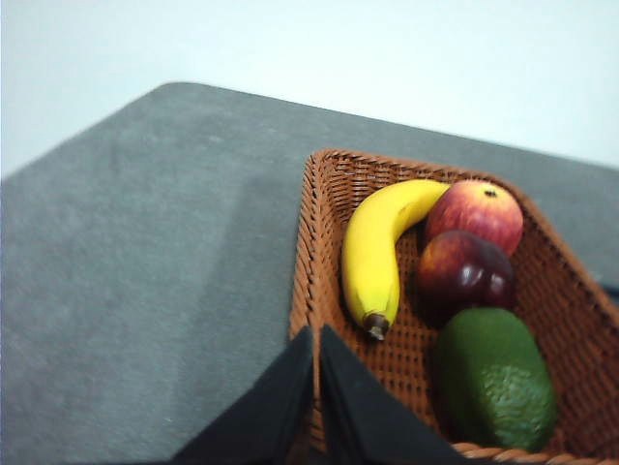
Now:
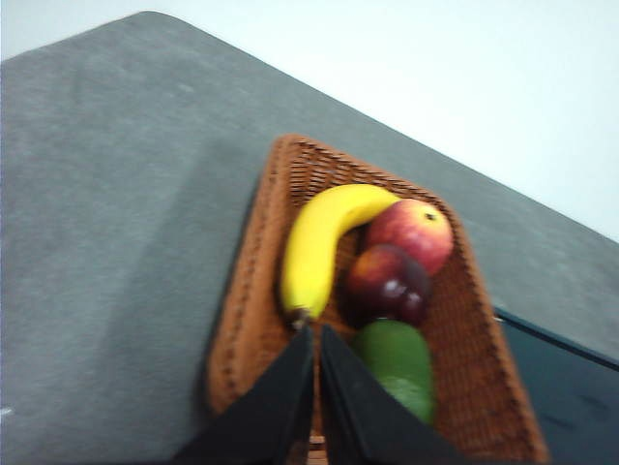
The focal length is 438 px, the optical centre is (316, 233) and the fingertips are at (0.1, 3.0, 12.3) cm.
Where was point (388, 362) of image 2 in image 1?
[487, 351]
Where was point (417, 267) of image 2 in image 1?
[491, 247]
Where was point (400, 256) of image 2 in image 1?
[469, 238]
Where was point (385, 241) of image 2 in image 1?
[447, 229]
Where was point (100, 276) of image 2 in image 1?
[163, 324]
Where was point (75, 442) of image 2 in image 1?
out of view
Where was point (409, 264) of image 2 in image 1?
[481, 245]
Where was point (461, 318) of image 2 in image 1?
[556, 295]
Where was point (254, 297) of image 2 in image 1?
[320, 307]
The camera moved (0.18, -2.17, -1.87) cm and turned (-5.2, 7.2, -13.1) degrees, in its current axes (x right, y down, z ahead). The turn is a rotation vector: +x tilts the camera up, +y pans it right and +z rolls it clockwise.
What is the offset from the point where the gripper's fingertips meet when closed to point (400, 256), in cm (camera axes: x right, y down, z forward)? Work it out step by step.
Match in image 1: (469, 238)
Lens distortion: small
With the camera's turn undone = (469, 238) rotated by (5.2, -7.2, 13.1) degrees = (409, 226)
Shift in y = 226 − 256 = -30 px
Pixels from centre = 226 − 233 = -7 px
Depth = (focal length × move down − pixels from centre × move ahead) ÷ shift = (438 × (-2.17) − (-7) × (-1.87)) ÷ (-30) = (-950.46 − 13.09) ÷ (-30) = -963.55 ÷ (-30) = 32.1 cm
Right of the camera = (x − centre x) × depth ÷ focal length = (400 − 316) × 32.1 ÷ 438 = 6.2 cm
Down from the camera = (y − centre y) × depth ÷ focal length = (256 − 233) × 32.1 ÷ 438 = 1.7 cm
From the fingertips = (right, down, depth) − fingertips = (6.2, 1.7, 32.1) − (0.1, 3.0, 12.3) = (6.1, -1.3, 19.8) cm
If I closed now, would that point be between the fingertips? no
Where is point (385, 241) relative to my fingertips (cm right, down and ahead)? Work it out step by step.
Match in image 1: (447, 229)
Lens distortion: small
With the camera's turn undone = (447, 229) rotated by (5.2, -7.2, 13.1) degrees = (392, 213)
Shift in y = 213 − 241 = -28 px
Pixels from centre = 213 − 233 = -20 px
Depth = (focal length × move down − pixels from centre × move ahead) ÷ shift = (438 × (-2.17) − (-20) × (-1.87)) ÷ (-28) = (-950.46 − 37.4) ÷ (-28) = -987.86 ÷ (-28) = 35.3 cm
Right of the camera = (x − centre x) × depth ÷ focal length = (385 − 316) × 35.3 ÷ 438 = 5.6 cm
Down from the camera = (y − centre y) × depth ÷ focal length = (241 − 233) × 35.3 ÷ 438 = 0.6 cm
From the fingertips = (right, down, depth) − fingertips = (5.6, 0.6, 35.3) − (0.1, 3.0, 12.3) = (5.5, -2.4, 23.0) cm
If I closed now, would that point be between the fingertips? no
